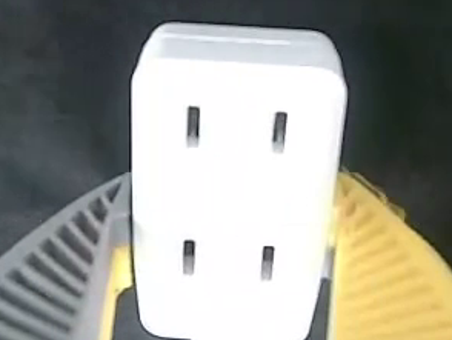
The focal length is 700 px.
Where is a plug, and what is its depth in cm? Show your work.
Location: (239, 106)
Edge pixels: (132, 190), (332, 190)
Size in the image = 332 − 132 = 200 px
True size ≈ 3.0 cm
Depth = focal length × true size / size in the image = 700 × 3.0 / 200 = 10.5 cm
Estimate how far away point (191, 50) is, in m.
0.10
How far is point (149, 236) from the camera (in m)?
0.11
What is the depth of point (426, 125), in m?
0.12
